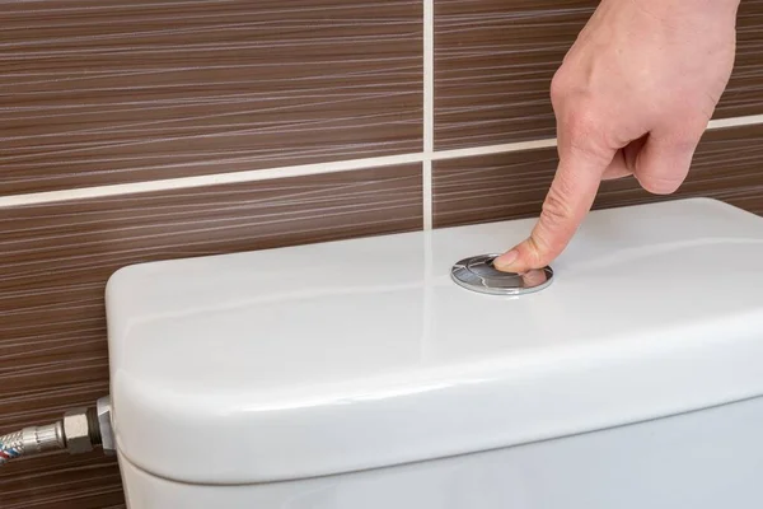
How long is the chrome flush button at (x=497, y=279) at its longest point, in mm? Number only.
49
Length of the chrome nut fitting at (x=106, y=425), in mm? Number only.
28
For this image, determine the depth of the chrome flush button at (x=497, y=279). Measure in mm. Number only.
633
